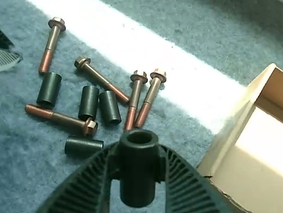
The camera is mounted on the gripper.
farther object (point (186, 102) | the black sleeve at (138, 176))	point (186, 102)
proximity winner point (96, 208) vs point (44, 97)	point (96, 208)
point (264, 157) camera depth (mm)	256
3D distance between the black sleeve at (138, 176) and point (186, 102) (mm)	175
